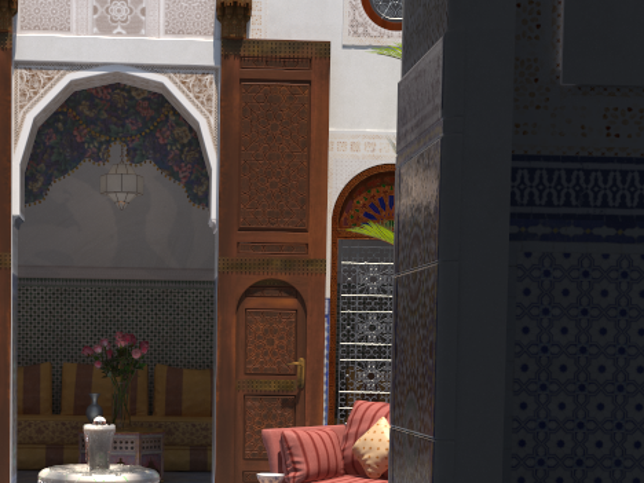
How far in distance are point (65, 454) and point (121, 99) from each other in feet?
8.18

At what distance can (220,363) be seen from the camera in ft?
20.8

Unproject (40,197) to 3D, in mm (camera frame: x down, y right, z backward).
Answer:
(-243, -1542, -6615)

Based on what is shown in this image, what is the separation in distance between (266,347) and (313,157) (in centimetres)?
103

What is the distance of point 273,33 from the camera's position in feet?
21.7

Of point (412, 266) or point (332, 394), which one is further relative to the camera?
point (332, 394)

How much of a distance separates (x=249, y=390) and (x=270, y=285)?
1.85ft

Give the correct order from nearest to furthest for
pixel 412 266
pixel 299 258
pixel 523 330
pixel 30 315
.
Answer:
pixel 412 266, pixel 523 330, pixel 299 258, pixel 30 315

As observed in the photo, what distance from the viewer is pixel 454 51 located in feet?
5.25

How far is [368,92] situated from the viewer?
6646 mm

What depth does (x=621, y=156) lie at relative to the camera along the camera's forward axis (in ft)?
6.31

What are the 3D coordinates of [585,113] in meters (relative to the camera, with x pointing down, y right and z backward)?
(-0.19, 0.40, -1.92)

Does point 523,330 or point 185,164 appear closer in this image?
point 523,330

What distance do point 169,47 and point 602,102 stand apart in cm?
480

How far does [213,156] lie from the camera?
21.3 ft

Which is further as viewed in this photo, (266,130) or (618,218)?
(266,130)

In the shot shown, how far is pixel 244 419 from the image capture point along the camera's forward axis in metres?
6.34

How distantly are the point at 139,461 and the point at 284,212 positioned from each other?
5.88ft

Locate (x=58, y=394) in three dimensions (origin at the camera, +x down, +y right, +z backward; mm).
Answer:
(1084, -1891, -8498)

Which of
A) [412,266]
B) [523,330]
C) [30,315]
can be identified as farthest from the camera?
[30,315]

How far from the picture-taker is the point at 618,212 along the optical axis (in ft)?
6.28

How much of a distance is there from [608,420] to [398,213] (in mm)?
458

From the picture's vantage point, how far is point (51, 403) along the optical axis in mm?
8290
